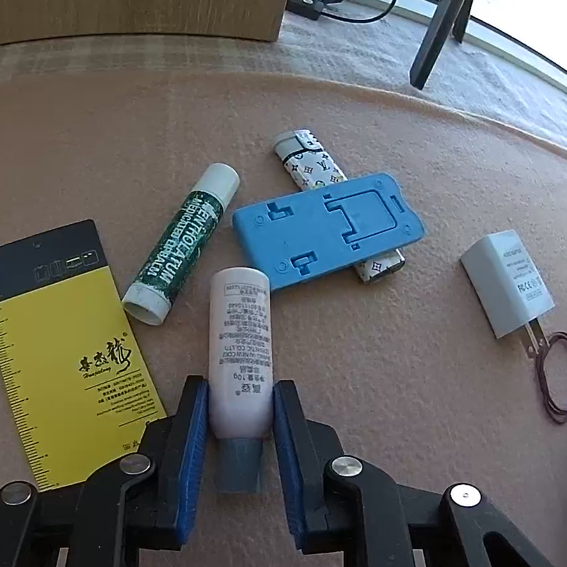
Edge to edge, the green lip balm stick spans 1.5 centimetres.
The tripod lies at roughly 21.8 centimetres from the camera.
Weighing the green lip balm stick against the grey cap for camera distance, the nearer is the grey cap.
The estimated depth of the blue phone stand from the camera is 15.4 centimetres.
